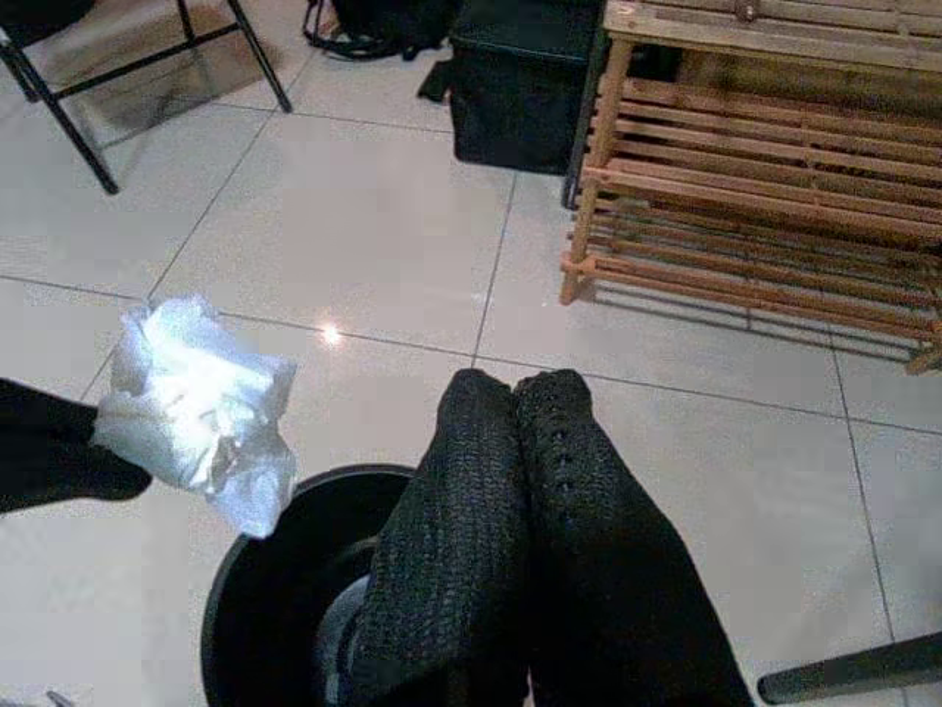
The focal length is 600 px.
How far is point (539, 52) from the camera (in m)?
0.946
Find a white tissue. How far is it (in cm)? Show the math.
Position in the image: (192, 411)
Endpoints: (117, 352), (293, 458)
Size in pixels = √((293 − 117)² + (458 − 352)²) = 205 px
Actual size ≈ 6.4 cm
Depth = focal length × actual size ÷ size in pixels = 600 × 6.4 ÷ 205 = 18.7 cm
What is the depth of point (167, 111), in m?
1.238
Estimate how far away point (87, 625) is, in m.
0.675
